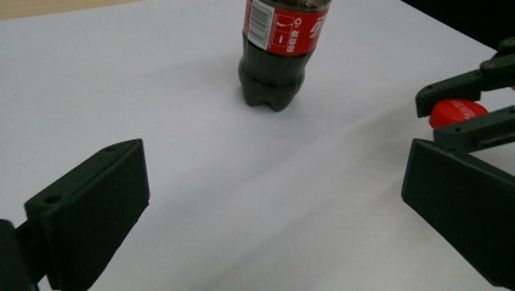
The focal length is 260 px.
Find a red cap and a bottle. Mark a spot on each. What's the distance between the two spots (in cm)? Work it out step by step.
Red cap: pixel (453, 110), depth ≈ 17.0 cm
Bottle: pixel (283, 24), depth ≈ 18.0 cm
Offset in the image plane ≈ 12.6 cm
Depth offset = 18.0 − 17.0 = 1.0 cm
Total distance = √(offset in the image plane² + depth offset²) = √(12.6² + 1.0²) = 12.6 cm
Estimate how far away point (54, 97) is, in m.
0.22
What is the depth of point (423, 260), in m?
0.18
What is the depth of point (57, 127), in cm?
20.2
